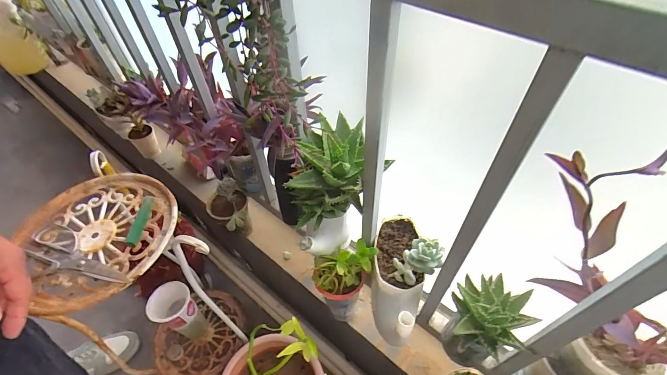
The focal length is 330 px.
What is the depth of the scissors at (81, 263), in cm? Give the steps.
Edges: (34, 275), (130, 281)
Actual size across the line of sight ≈ 13.1 cm
Apparent size = √((130 − 34)² + (281 − 275)²) = 96 px
Depth = focal length × actual size ÷ apparent size = 330 × 13.1 ÷ 96 = 45.0 cm
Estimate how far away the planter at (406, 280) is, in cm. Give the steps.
Edges: (436, 239), (388, 344)
Actual size across the line of sight ≈ 17.2 cm
Apparent size = √((436 − 388)² + (344 − 239)²) = 115 px
Depth = focal length × actual size ÷ apparent size = 330 × 17.2 ÷ 115 = 49.4 cm
